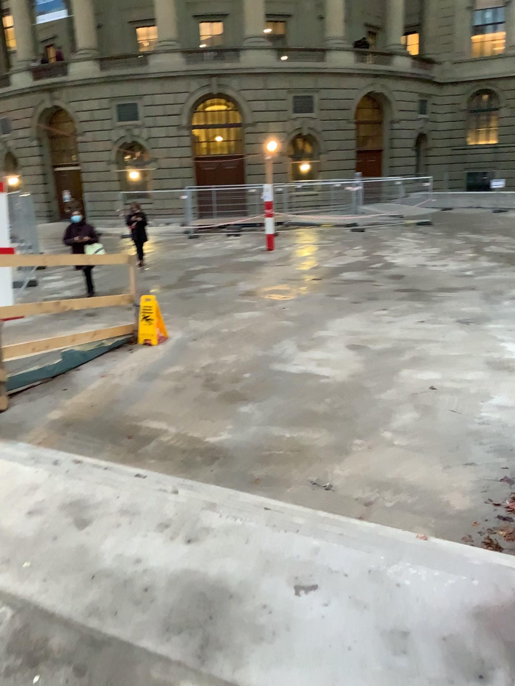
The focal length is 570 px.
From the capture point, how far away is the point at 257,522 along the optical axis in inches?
91.0

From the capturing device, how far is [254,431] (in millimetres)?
4887

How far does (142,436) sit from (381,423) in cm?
206

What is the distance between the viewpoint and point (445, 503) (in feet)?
12.2

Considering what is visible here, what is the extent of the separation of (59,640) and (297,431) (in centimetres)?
328

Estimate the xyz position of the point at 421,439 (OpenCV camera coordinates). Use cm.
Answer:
(133, 84, 459)

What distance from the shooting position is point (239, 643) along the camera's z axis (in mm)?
1673

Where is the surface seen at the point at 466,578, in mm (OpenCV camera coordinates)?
(701, 811, 1895)

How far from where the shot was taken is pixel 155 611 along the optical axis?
1.81m

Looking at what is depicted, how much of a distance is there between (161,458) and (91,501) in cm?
204

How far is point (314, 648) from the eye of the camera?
1.64 meters

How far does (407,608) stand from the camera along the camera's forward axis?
5.81ft

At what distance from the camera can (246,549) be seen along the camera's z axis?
2078 millimetres

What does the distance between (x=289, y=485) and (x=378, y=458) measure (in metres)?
0.76

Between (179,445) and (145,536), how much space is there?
98.8 inches

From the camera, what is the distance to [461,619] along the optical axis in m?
1.72

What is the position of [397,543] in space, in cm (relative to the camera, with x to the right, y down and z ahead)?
(56, 83, 225)
